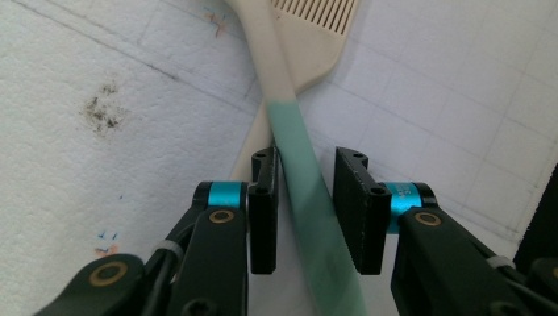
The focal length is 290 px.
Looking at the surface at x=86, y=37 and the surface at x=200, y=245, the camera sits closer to the surface at x=200, y=245.
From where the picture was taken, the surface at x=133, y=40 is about 4.4 inches away.
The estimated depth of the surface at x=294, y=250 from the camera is 4.3 inches.
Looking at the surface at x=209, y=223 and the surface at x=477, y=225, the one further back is the surface at x=477, y=225.
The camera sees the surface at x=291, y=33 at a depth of 4.2 inches.
